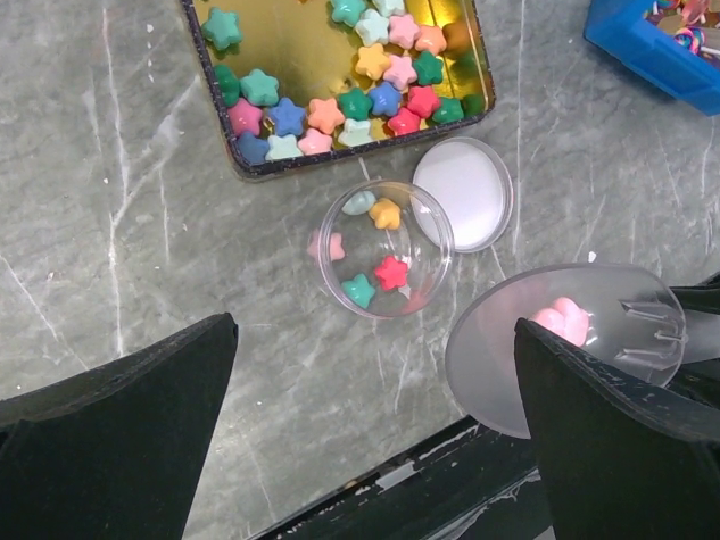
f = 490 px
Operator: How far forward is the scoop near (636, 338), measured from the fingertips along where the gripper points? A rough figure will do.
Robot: 0.03 meters
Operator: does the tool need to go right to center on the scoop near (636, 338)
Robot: yes
